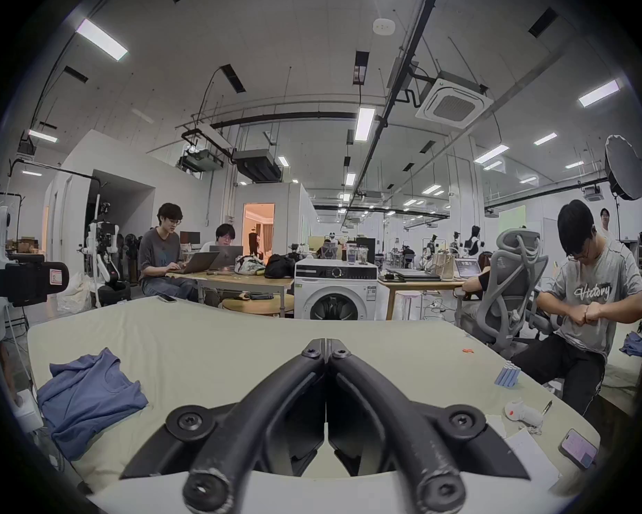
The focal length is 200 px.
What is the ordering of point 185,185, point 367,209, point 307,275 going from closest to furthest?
point 307,275 < point 185,185 < point 367,209

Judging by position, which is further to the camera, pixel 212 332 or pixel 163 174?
pixel 163 174

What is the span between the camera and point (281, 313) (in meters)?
1.49

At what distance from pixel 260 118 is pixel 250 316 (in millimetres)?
4050

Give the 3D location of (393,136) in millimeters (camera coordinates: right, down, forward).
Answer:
(2539, -4260, 5814)

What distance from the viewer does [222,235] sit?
74.12 inches

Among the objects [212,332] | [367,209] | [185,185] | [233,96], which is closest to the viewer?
[212,332]

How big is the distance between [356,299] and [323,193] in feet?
23.96

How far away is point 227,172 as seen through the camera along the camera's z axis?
5570 millimetres

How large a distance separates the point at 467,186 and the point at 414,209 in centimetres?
272.6

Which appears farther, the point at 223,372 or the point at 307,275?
the point at 307,275

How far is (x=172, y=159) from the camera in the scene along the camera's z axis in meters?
4.32

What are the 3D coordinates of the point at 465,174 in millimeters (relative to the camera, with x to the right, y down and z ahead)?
(4791, -2743, 4998)

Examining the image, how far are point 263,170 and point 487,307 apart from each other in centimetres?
587.9

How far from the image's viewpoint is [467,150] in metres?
4.85

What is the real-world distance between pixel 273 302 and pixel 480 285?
174.9 cm

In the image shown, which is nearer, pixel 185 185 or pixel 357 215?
pixel 185 185

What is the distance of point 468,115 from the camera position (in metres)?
2.04

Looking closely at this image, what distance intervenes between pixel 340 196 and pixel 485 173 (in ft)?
20.70

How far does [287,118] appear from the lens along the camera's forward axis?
11.001ft

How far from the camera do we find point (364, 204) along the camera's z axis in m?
7.96

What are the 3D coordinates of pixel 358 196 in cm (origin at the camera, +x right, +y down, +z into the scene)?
(151.8, -249.2, 770.9)

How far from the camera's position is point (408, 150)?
21.819 feet
